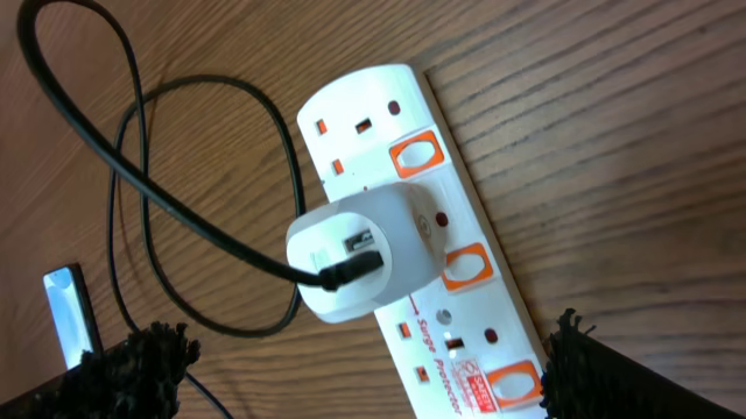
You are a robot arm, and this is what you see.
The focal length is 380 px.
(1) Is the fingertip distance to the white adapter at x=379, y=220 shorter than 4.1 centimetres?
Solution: No
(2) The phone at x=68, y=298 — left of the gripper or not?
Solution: Yes
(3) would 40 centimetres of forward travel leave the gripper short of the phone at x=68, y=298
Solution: No
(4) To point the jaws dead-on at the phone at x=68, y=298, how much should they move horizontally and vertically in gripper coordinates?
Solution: 31.9 centimetres left, 18.0 centimetres down
